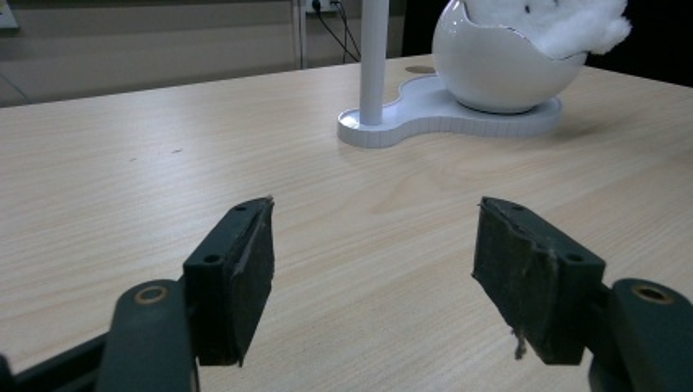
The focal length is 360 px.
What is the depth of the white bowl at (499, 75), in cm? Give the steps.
Physical span ≈ 11.7 cm
Edges: (433, 40), (557, 93)
Apparent span = √((557 - 433)² + (93 - 40)²) = 135 px
Depth = focal length × physical span / apparent span = 360 × 11.7 / 135 = 31.2 cm
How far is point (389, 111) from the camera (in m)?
0.330
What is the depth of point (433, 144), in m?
0.305
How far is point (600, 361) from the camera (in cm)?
6.2
